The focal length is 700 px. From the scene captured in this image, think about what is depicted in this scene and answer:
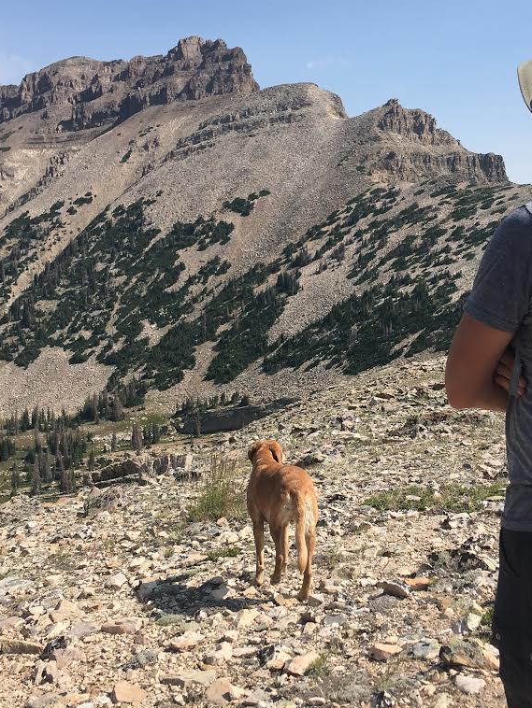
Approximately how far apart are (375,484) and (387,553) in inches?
114

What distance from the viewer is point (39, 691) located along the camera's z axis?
507 cm

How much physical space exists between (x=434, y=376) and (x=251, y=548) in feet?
36.5

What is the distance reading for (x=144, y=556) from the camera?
7.92 meters

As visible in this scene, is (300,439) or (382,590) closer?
(382,590)

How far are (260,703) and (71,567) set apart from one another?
4317 millimetres

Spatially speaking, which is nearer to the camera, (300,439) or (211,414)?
(300,439)

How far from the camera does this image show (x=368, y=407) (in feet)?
51.9

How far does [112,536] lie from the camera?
913 centimetres

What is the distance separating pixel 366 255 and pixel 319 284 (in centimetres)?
577

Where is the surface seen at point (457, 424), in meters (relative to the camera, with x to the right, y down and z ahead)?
(3.58, 1.32, 12.74)

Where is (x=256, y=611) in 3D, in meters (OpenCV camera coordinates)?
(-0.07, 2.21, 5.96)

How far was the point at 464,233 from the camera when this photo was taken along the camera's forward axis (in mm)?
62819

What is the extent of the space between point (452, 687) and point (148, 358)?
71418 mm

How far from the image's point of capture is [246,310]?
2967 inches

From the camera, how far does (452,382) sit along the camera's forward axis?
2.41 m

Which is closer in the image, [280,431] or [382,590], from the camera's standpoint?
[382,590]

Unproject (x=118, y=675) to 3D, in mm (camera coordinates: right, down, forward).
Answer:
(-1067, 2350, 5146)

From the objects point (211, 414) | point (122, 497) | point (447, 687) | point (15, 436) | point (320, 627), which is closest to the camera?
point (447, 687)

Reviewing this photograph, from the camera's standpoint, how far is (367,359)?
47817 millimetres

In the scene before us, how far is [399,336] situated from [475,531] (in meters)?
41.9

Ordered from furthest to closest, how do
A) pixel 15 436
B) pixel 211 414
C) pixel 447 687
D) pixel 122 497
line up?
pixel 15 436, pixel 211 414, pixel 122 497, pixel 447 687

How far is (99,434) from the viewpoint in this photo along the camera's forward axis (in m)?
60.3
